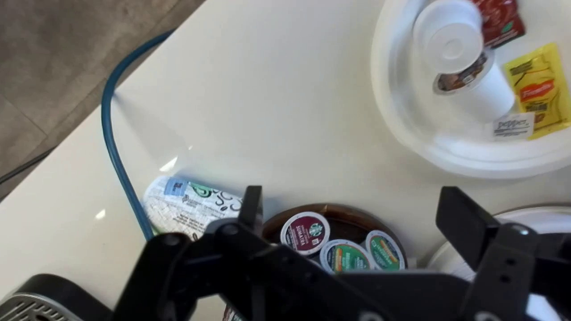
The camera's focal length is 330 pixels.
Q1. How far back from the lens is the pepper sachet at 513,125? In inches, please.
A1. I'd say 11.4 inches.

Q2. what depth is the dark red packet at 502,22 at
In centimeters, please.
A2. The dark red packet at 502,22 sits about 25.3 centimeters away.

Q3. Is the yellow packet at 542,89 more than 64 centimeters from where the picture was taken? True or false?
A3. false

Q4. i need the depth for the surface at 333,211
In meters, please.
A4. The camera is 0.354 meters from the surface at 333,211.

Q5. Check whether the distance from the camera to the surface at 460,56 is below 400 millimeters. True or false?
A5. true

